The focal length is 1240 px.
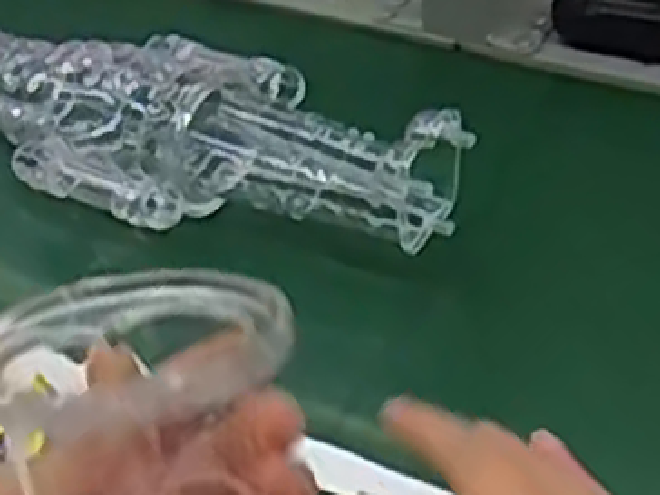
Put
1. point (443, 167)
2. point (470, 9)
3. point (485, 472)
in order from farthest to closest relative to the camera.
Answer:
point (470, 9), point (443, 167), point (485, 472)

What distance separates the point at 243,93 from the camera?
0.613 meters

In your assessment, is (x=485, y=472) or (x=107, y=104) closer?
(x=485, y=472)

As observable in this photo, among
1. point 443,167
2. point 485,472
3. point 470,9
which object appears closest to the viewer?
point 485,472

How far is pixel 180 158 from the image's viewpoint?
59.8 centimetres

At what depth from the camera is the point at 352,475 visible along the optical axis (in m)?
0.479

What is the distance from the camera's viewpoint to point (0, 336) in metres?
0.271

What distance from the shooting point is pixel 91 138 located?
603 mm

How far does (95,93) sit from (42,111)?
0.102 ft

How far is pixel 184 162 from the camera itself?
0.599 m

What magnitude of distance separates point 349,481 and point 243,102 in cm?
21.8

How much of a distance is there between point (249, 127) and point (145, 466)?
0.340m

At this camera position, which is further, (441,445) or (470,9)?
(470,9)

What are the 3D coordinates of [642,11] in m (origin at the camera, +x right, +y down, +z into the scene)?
(0.173, -0.131, 0.713)

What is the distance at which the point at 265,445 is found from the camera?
10.71 inches

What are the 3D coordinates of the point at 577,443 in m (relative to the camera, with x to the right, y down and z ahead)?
(0.137, 0.109, 0.704)

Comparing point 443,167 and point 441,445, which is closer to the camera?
point 441,445

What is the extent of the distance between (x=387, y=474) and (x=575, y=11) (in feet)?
1.094

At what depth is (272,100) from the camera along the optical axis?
24.51 inches

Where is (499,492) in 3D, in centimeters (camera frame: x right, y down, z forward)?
(4.4, 6.3, 32.6)

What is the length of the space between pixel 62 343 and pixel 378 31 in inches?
19.31

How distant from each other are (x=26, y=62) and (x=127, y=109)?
0.071 meters

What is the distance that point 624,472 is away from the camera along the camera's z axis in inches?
27.78
